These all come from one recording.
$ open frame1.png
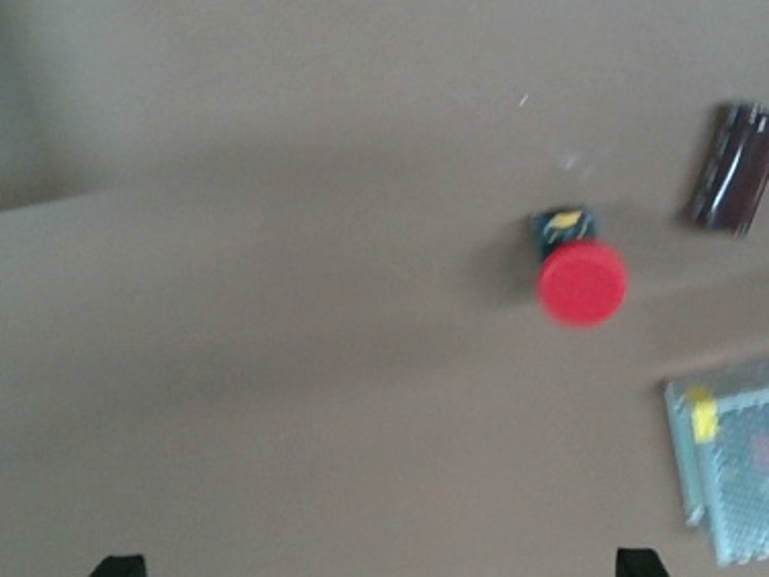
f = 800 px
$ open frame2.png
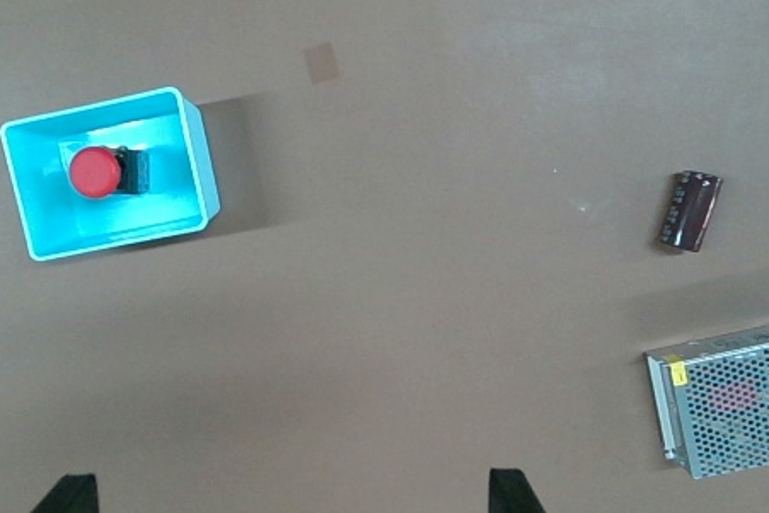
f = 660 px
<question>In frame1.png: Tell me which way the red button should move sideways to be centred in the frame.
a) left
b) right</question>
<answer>a</answer>
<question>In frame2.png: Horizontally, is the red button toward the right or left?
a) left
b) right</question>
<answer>a</answer>
